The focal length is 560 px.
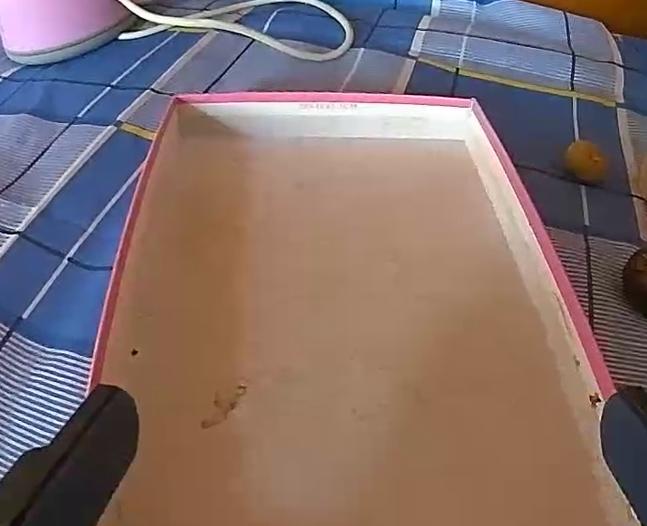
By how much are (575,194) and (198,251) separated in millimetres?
223

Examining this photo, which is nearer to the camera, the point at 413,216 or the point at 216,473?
the point at 216,473

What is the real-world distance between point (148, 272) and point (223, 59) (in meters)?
0.229

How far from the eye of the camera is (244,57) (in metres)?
0.415

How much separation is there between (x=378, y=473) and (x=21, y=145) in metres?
0.313

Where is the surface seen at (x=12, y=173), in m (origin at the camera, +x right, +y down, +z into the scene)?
(-0.203, -0.054, 0.317)

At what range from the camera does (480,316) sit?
24.4 centimetres

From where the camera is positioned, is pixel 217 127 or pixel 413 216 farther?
pixel 217 127

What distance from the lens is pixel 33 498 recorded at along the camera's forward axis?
0.071 m

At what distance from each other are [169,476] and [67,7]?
1.299 feet

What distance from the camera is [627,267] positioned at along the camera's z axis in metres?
0.254

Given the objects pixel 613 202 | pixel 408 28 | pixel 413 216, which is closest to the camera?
pixel 413 216

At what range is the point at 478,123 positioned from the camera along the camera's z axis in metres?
0.312

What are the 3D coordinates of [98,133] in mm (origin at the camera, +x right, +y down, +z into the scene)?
(-152, -84, 343)

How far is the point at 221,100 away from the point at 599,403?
0.853 ft

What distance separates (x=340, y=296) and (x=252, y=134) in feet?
0.435

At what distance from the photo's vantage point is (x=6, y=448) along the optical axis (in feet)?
0.649

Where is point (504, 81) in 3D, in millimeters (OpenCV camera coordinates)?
(141, -141, 403)

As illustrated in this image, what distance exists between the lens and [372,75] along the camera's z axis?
392 millimetres

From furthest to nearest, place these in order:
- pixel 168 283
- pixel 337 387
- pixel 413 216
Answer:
pixel 413 216 > pixel 168 283 > pixel 337 387

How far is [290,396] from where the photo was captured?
0.708ft

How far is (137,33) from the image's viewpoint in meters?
0.449
